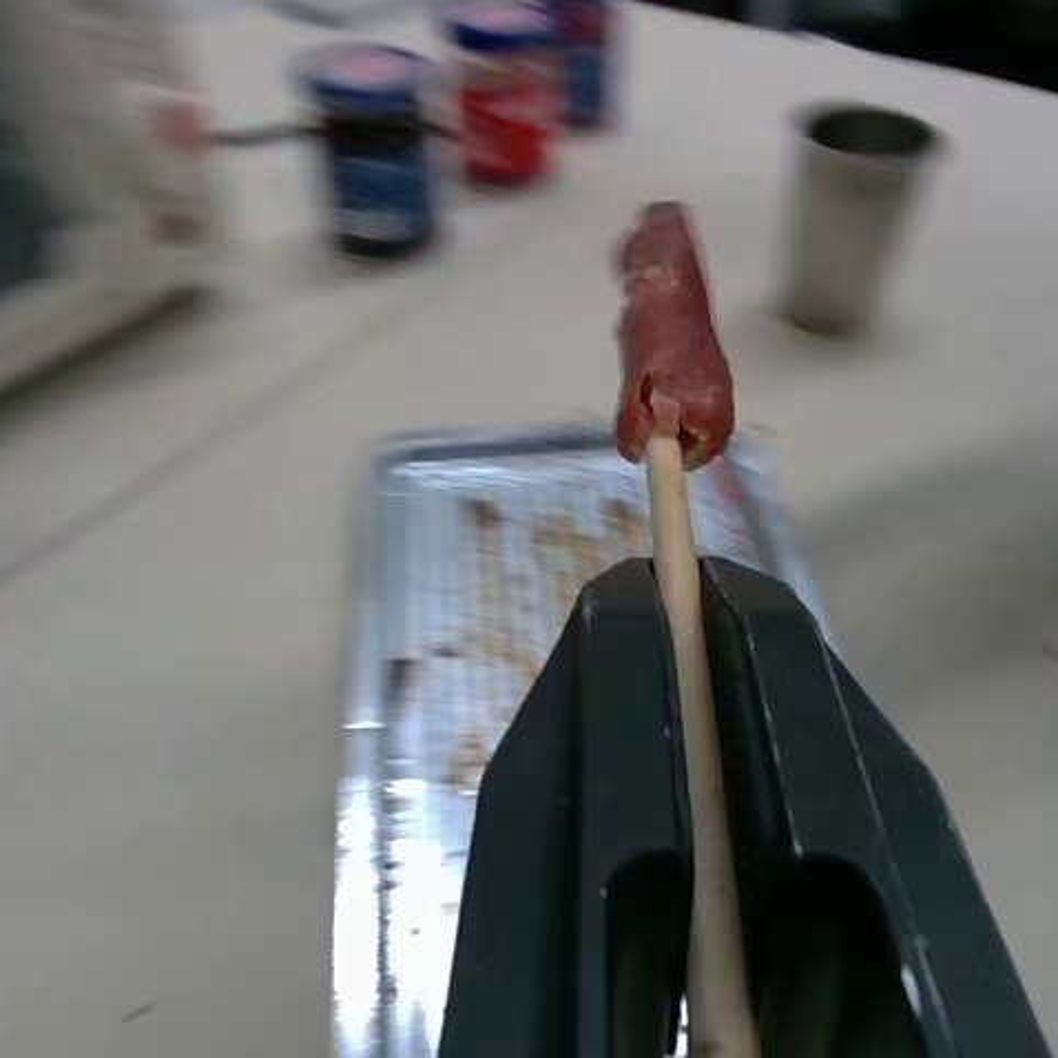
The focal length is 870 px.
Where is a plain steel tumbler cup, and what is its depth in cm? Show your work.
Pixel: (855, 211)
Edges: (788, 213), (905, 227)
Size in pixels = √((905 − 788)² + (227 − 213)²) = 118 px
Physical size ≈ 4.8 cm
Distance from the camera = focal length × physical size ÷ size in pixels = 870 × 4.8 ÷ 118 = 35.4 cm
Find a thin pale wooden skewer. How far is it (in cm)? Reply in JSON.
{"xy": [671, 572], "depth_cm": 9.2}
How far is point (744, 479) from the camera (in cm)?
29.3
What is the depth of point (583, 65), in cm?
48.7
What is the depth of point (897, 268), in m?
0.400
